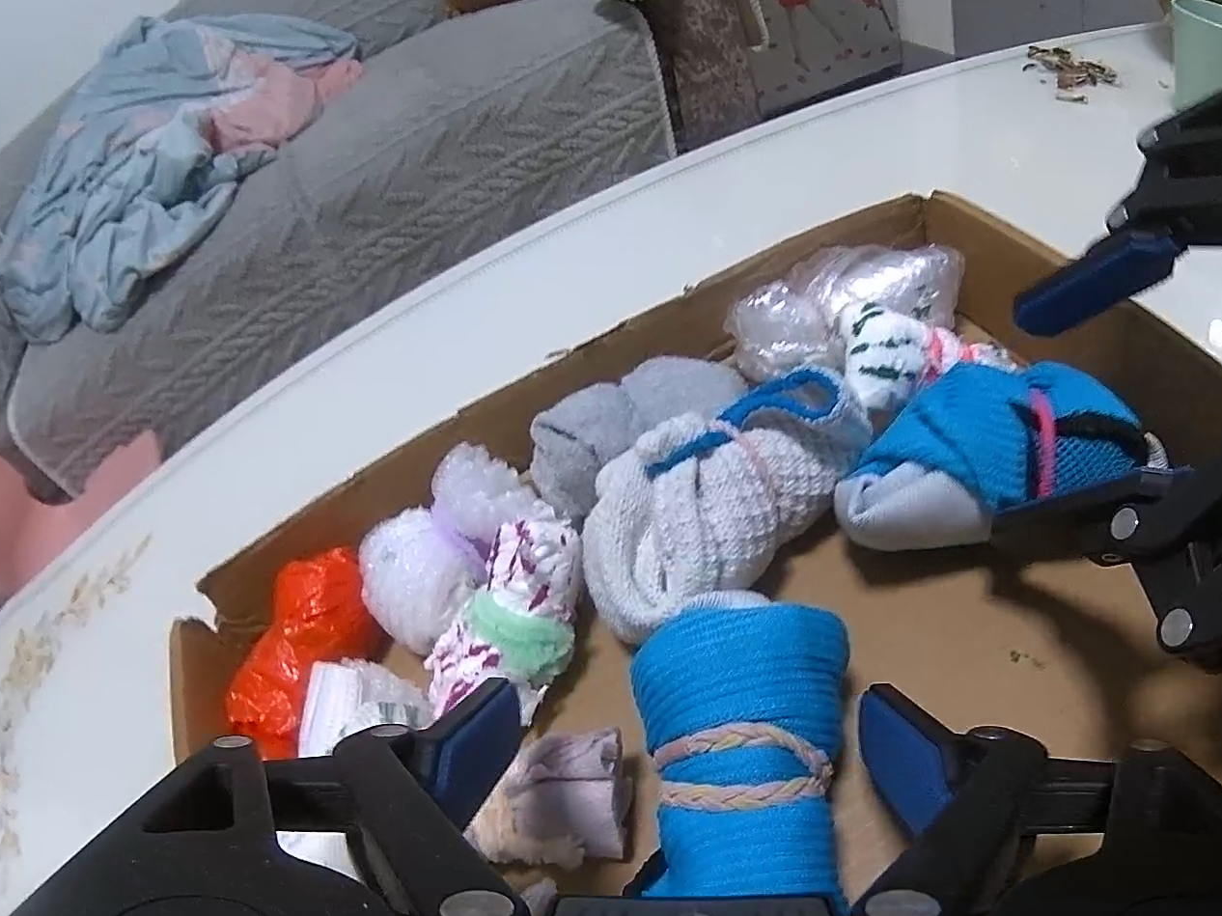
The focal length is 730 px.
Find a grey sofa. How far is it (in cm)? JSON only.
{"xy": [407, 148], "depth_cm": 77.6}
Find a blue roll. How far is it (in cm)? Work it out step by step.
Location: (740, 698)
Opposite edges: (648, 753), (839, 758)
Apparent size = √((839 − 648)² + (758 − 753)²) = 191 px
Physical size ≈ 4.0 cm
Depth = focal length × physical size ÷ apparent size = 730 × 4.0 ÷ 191 = 15.3 cm
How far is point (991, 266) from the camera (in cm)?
22.3
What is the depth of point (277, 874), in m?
0.060
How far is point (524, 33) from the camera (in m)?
0.815
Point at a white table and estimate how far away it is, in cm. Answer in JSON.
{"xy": [523, 254], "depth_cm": 34.5}
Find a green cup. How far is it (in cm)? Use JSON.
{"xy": [1218, 46], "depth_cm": 26.9}
